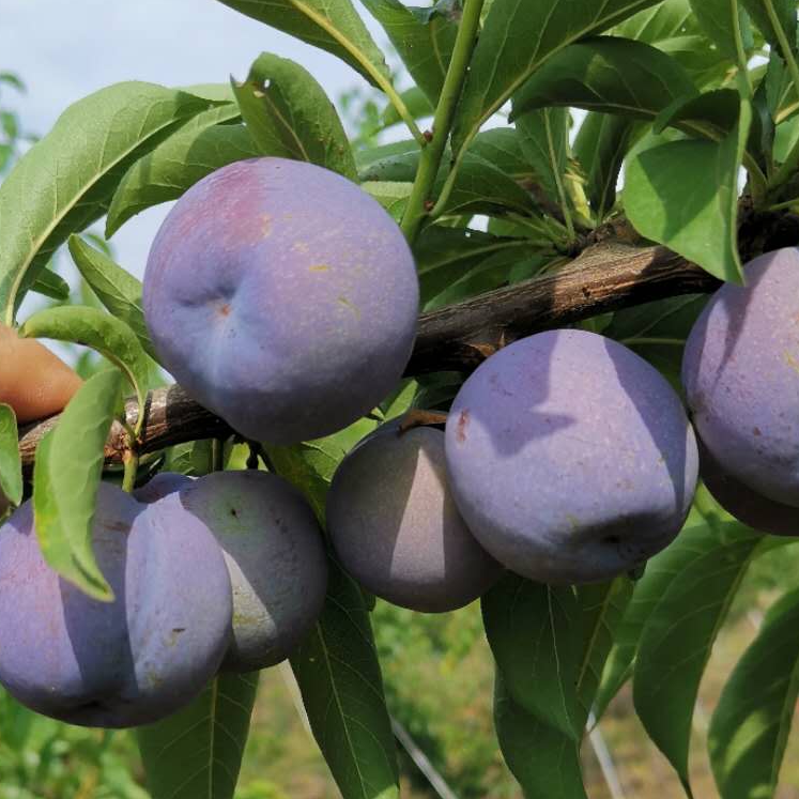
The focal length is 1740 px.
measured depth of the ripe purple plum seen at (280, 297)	30.2cm
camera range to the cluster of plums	32.6cm
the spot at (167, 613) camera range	31.8cm
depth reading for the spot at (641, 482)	31.3cm
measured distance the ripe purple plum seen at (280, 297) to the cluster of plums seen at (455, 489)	5.0cm
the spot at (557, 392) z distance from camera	31.3cm
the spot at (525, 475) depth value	31.3cm
